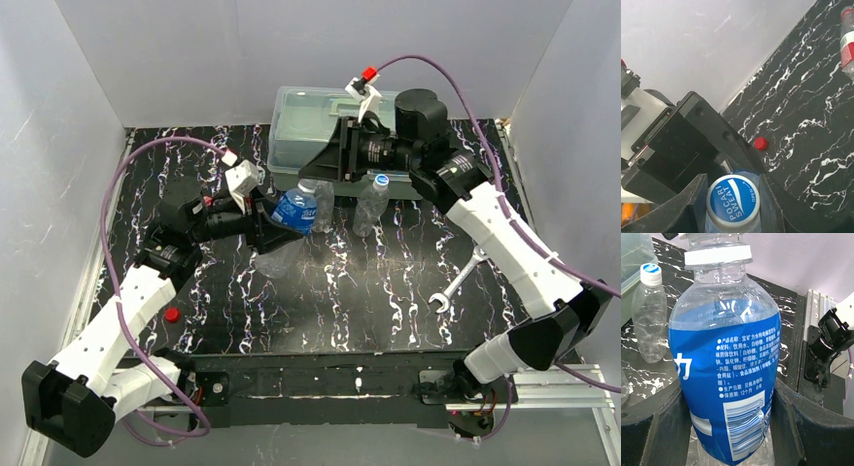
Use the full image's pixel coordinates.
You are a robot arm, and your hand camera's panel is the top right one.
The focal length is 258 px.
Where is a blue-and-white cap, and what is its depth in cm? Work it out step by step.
Position in the image: (733, 198)
Edges: (732, 174), (733, 228)
Apparent size = sqrt((733 - 732)**2 + (228 - 174)**2) = 54 px
Physical size ~ 2.7 cm
Depth = focal length * physical size / apparent size = 258 * 2.7 / 54 = 12.9 cm
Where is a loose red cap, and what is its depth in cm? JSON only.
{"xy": [759, 143], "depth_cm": 63.9}
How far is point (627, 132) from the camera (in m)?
0.21
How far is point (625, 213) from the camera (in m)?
0.85
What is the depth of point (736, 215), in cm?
12.8
